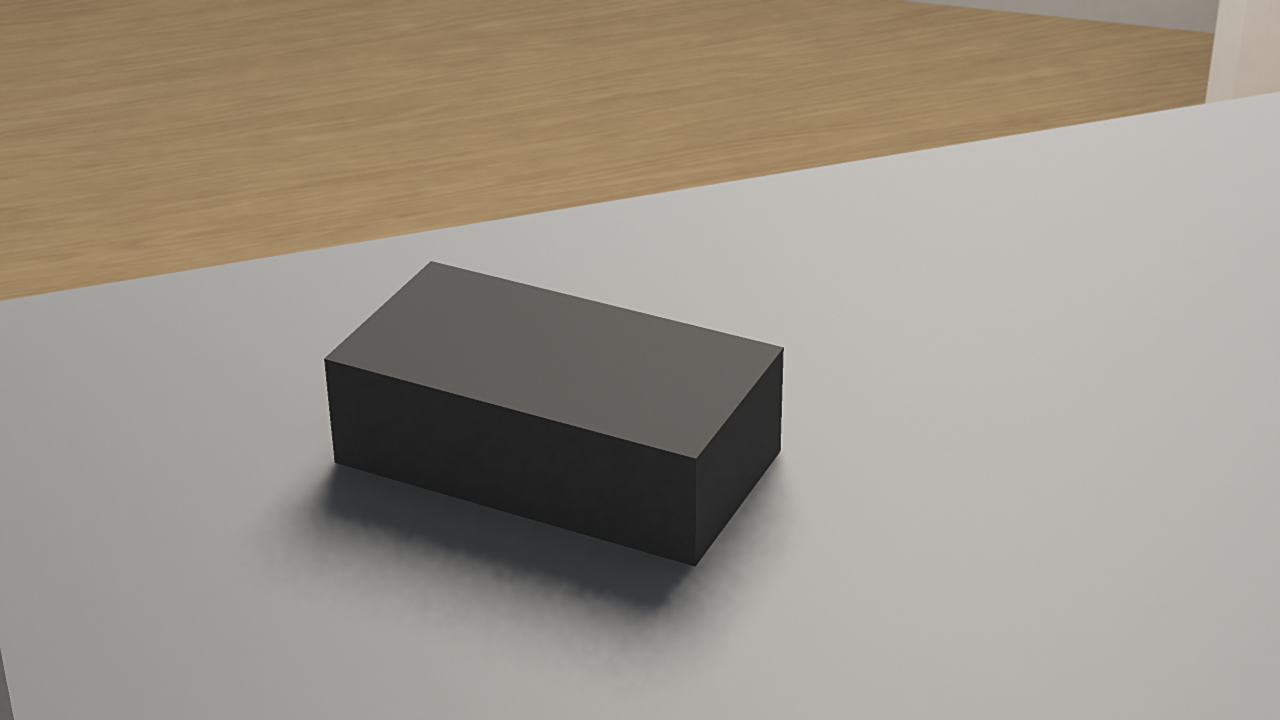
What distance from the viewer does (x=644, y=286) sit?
0.46 metres

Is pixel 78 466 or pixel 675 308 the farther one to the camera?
pixel 675 308

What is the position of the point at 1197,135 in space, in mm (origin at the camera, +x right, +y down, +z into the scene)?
(126, -51, 511)

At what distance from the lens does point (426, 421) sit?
39.1 cm

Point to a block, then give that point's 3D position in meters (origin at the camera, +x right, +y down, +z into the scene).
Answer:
[558, 409], at (-0.014, 0.008, 0.381)

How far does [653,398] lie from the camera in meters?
0.38

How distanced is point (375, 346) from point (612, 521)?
53 mm

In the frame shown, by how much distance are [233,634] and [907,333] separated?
5.85 inches

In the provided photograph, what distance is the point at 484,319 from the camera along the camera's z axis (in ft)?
1.33

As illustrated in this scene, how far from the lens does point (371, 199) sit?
243.0 cm

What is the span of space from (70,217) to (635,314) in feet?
6.86

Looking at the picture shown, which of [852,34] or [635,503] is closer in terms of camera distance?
[635,503]

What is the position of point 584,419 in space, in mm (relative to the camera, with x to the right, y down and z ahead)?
(-9, 10, 378)

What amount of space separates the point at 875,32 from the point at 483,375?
244.1 centimetres

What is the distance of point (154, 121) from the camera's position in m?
2.59

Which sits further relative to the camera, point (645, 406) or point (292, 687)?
point (645, 406)

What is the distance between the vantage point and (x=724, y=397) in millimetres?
383

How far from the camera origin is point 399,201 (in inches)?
95.52
